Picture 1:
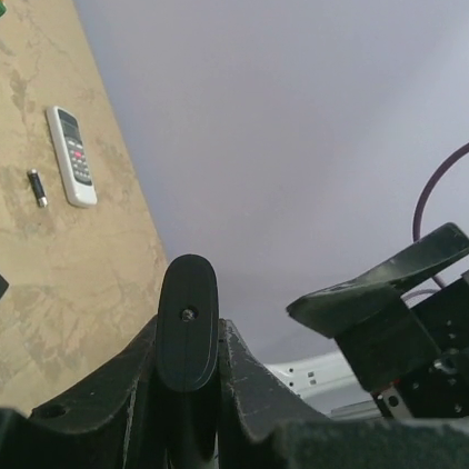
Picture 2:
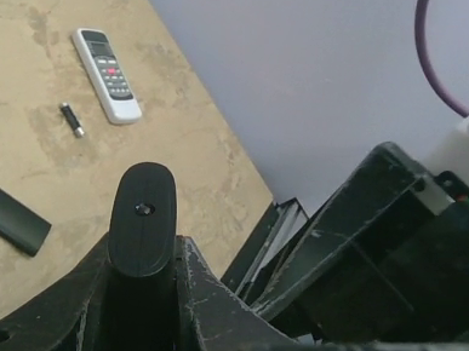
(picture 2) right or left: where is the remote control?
Left

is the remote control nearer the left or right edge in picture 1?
Left

